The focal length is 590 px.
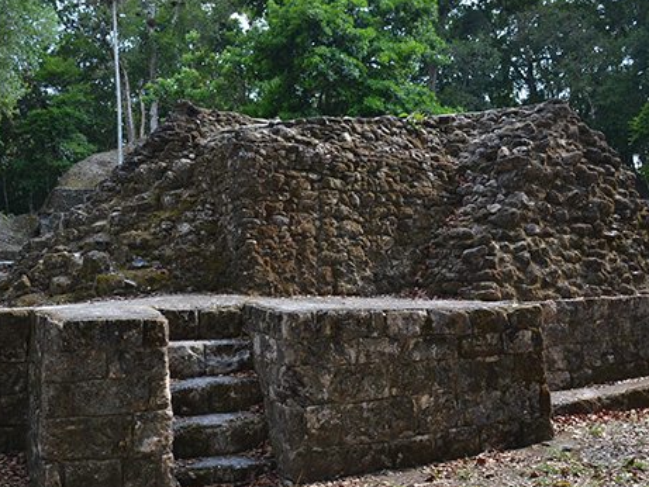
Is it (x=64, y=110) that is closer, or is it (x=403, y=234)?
(x=403, y=234)

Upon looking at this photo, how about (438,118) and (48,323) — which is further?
(438,118)

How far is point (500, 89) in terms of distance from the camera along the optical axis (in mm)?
28030

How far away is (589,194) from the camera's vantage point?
8.16m

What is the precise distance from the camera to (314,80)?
542 inches

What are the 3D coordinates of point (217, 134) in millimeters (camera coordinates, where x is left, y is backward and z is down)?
(1645, -8987, -1676)

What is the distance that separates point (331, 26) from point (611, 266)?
896cm

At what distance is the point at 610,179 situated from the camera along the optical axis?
864 cm

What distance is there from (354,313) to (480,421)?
4.54 feet

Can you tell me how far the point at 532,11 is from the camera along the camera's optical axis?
1071 inches

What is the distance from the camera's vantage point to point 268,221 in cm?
698

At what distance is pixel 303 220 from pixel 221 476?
12.9ft

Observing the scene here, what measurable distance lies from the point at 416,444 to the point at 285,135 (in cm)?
470

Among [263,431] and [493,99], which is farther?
[493,99]

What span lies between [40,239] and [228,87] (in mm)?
9036

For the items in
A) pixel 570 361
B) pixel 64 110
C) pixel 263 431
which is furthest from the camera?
pixel 64 110

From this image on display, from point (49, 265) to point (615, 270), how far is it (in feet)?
24.3

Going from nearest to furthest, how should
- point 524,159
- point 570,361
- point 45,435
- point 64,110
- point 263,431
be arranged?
point 45,435, point 263,431, point 570,361, point 524,159, point 64,110

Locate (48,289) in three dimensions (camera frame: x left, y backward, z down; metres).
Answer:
(3.51, -7.40, 0.58)

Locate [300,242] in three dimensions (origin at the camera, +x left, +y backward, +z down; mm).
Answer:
(296, -7208, -9)

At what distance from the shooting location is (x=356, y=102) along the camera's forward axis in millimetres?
14264

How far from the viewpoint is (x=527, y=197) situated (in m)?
7.57

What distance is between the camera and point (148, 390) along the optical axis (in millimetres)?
3563
